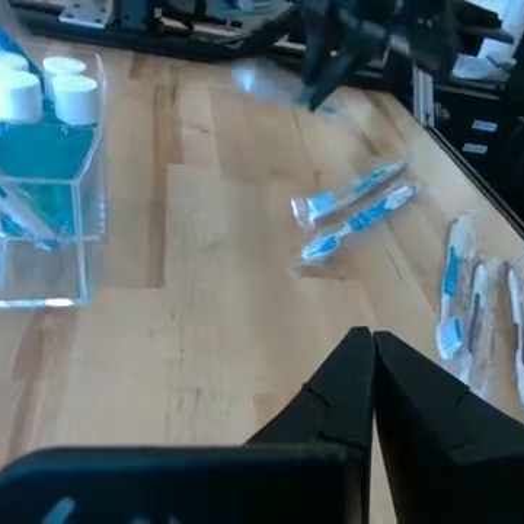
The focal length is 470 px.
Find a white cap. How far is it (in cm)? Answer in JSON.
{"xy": [77, 102], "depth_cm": 25.4}
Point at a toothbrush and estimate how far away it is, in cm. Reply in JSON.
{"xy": [322, 246], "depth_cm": 35.7}
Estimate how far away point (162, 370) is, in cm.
23.8
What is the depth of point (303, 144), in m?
0.49
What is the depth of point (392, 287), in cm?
33.7
